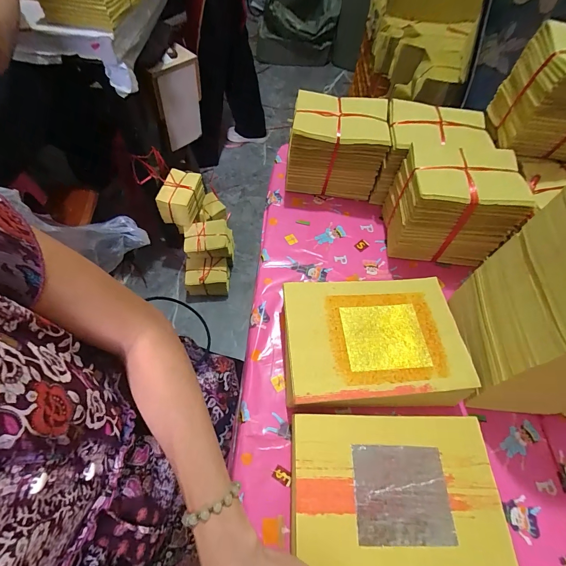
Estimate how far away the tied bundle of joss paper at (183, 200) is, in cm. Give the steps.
Edge pixels: (194, 172), (166, 223)
True size ≈ 22.2 cm
Apparent size = √((194 − 166)² + (223 − 172)²) = 58 px
Focal length ≈ 310 px
Distance = focal length × true size ÷ apparent size = 310 × 22.2 ÷ 58 = 118.7 cm
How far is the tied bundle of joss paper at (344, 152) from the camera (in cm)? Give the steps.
Edge pixels: (346, 97), (334, 197)
True size ≈ 18.6 cm
Apparent size = √((346 − 334)² + (197 − 97)²) = 101 px
Distance = focal length × true size ÷ apparent size = 310 × 18.6 ÷ 101 = 57.1 cm
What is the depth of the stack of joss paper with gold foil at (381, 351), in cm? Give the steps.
Edge pixels: (284, 361), (469, 354)
True size ≈ 25.8 cm
Apparent size = √((469 − 284)² + (361 − 354)²) = 185 px
Distance = focal length × true size ÷ apparent size = 310 × 25.8 ÷ 185 = 43.2 cm
